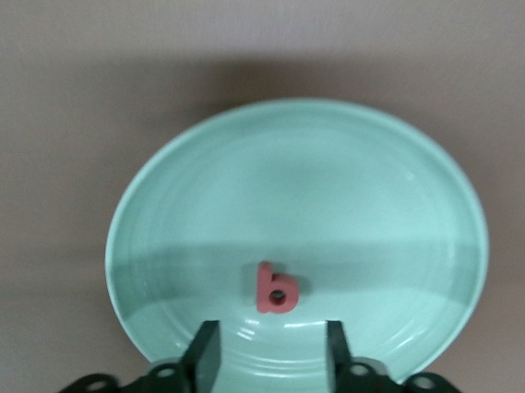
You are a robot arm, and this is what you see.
Would the gripper still be short of the plate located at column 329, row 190 after advancing 20 mm in the direction it points? Yes or no?
yes
Give the lateral move that would center the gripper on the plate. No need to be exact.
29 mm to the right
In the tool frame, what's the up/down move from the current aim to the plate? No need to be exact.
67 mm up
